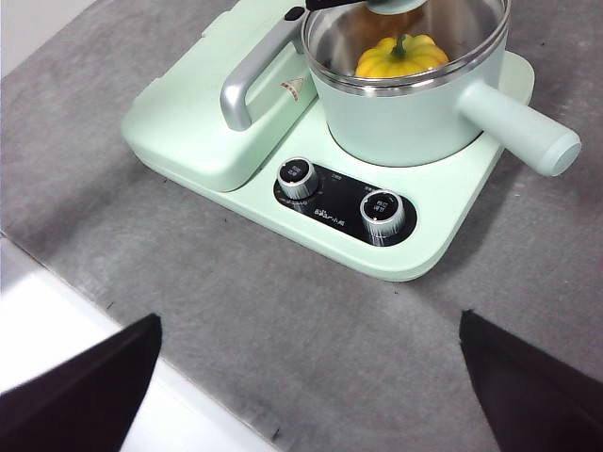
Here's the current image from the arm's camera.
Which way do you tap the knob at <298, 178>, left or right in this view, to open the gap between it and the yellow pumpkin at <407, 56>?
left

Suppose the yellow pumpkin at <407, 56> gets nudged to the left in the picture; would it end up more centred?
yes

